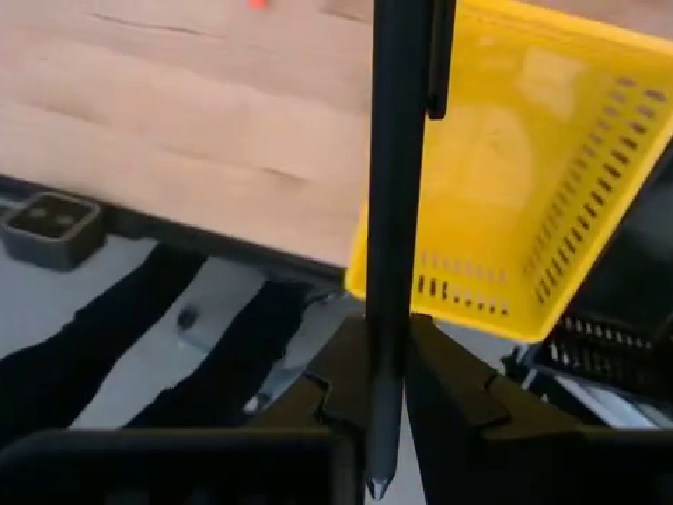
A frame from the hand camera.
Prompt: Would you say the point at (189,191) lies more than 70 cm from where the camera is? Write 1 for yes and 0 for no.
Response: 0

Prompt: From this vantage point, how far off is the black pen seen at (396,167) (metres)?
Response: About 0.082 m

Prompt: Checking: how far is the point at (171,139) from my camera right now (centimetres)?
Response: About 28.3 cm

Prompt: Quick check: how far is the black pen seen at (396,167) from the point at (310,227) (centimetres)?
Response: About 21.8 cm

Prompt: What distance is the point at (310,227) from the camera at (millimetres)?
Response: About 298 mm

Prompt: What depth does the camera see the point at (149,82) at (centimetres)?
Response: About 26.6 cm

